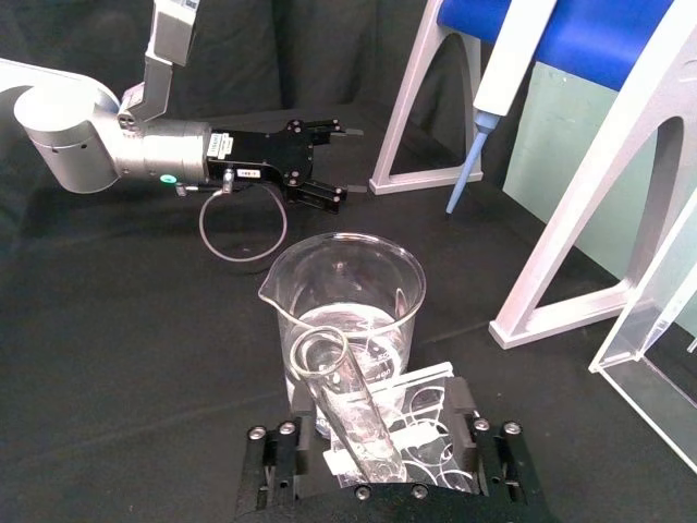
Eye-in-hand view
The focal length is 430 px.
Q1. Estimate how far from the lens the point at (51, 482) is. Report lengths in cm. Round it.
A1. about 28 cm

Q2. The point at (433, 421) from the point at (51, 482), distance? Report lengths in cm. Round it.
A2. about 26 cm

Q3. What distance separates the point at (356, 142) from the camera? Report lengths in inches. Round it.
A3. about 28 in

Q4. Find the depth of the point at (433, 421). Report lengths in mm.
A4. about 296 mm

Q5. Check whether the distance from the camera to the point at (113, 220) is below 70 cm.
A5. yes

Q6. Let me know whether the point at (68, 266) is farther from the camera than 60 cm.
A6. no

